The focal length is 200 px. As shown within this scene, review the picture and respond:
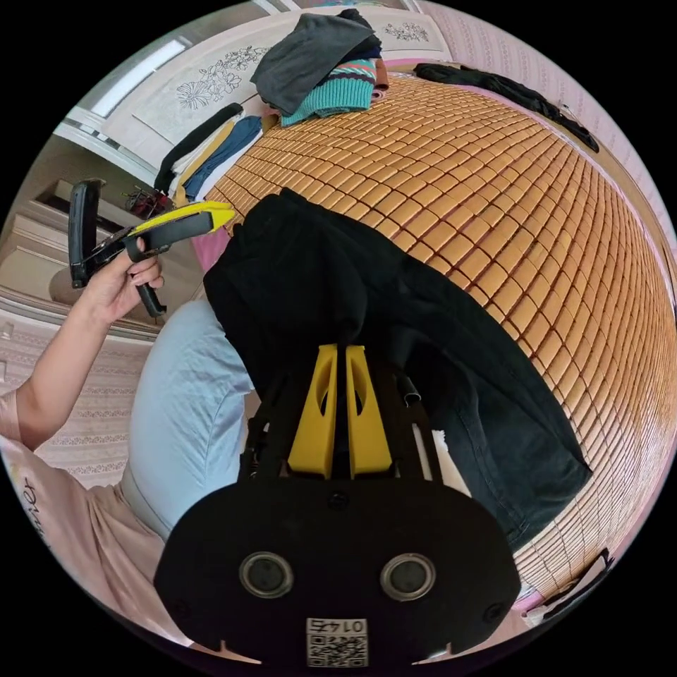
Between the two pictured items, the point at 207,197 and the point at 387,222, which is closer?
the point at 387,222

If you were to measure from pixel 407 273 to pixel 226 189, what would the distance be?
0.425m

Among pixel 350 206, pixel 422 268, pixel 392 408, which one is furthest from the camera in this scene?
pixel 350 206

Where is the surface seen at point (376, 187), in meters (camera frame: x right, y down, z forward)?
(0.042, -0.186, 0.189)

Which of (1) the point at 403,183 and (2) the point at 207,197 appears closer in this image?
(1) the point at 403,183

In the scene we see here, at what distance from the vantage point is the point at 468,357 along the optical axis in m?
0.137

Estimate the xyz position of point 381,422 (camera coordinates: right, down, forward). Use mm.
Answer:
(16, 29, 71)

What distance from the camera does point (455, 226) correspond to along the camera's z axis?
0.159 m

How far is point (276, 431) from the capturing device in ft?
0.218

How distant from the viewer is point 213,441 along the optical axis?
19.4 cm

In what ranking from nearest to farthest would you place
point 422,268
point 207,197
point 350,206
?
point 422,268 → point 350,206 → point 207,197

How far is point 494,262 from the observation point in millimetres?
145

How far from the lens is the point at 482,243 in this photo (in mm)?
149

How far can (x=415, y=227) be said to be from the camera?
17.1cm

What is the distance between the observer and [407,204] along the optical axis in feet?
0.576

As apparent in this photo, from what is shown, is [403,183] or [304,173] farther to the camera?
[304,173]

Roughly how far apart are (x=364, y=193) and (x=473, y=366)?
217 mm

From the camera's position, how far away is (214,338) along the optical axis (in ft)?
0.747

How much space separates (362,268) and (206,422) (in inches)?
9.56

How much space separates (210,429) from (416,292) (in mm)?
268

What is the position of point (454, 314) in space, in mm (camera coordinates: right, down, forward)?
(92, -25, 144)

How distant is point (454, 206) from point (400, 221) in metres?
0.066

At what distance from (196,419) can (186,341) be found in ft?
0.317
